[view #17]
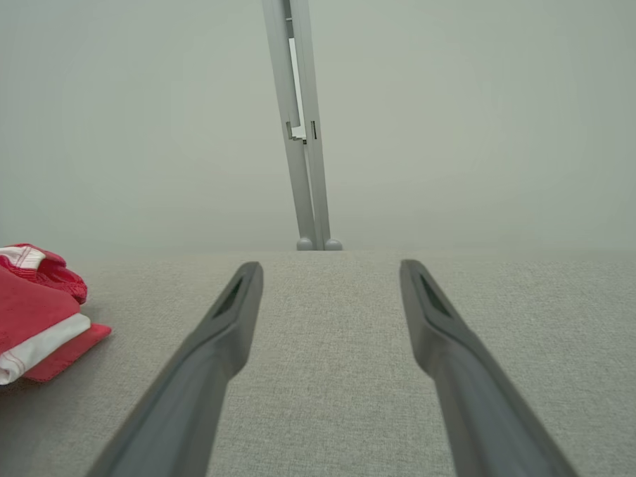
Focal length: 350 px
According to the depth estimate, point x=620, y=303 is 33.1 cm from the camera.
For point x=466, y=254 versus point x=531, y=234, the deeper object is point x=531, y=234.
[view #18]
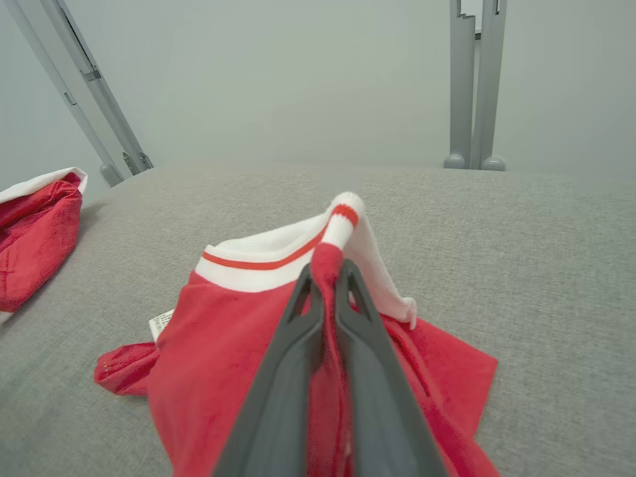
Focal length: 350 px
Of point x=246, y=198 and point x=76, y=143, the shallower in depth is point x=246, y=198.
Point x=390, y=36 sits 59.6 cm from the camera.
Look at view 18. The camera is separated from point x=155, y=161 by 116.2 cm.
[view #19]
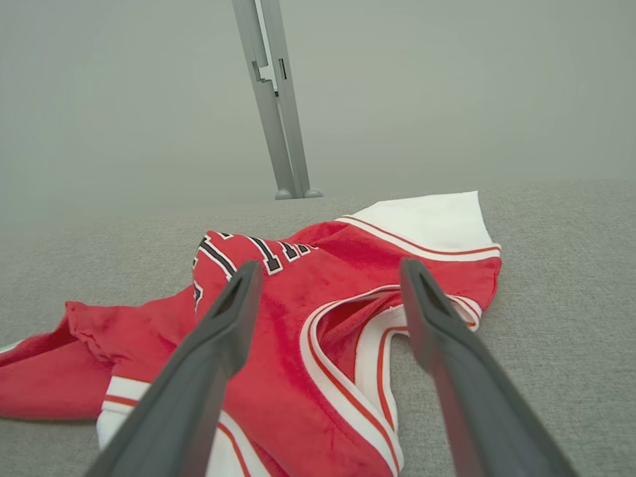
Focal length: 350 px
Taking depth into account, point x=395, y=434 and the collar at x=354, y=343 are 5.8 cm apart.
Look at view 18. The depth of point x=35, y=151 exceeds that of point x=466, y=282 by 67.3 cm.
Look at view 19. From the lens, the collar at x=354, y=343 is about 22.7 cm away.
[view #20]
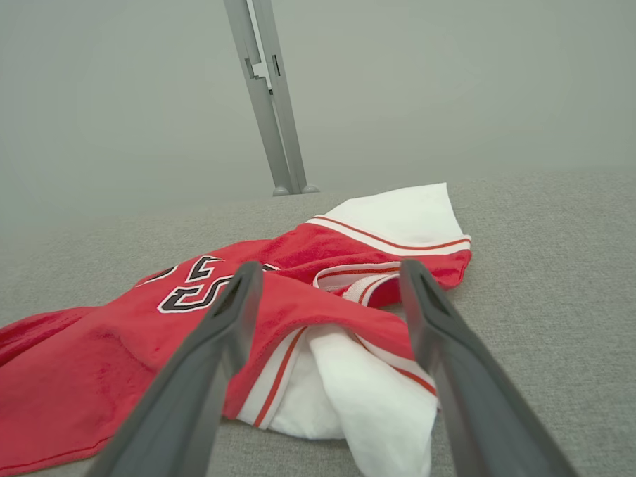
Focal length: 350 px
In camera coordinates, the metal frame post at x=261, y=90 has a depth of 67.3 cm.
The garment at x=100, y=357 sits 22.8 cm from the camera.
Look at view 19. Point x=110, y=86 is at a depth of 70.6 cm.
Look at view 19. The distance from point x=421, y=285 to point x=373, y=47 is 61.4 cm.
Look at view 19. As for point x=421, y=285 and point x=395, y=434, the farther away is point x=395, y=434.
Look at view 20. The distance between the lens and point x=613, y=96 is 59.9 cm.
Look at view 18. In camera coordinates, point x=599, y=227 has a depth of 25.7 cm.
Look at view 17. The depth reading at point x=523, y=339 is 29.9 cm.
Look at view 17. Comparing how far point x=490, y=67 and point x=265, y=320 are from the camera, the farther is point x=490, y=67.
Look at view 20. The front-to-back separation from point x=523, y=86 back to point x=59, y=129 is 15.9 cm.
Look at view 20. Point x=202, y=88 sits 68.5 cm from the camera.
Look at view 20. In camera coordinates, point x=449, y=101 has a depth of 63.7 cm.
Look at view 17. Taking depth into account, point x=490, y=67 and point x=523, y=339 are 49.4 cm apart.
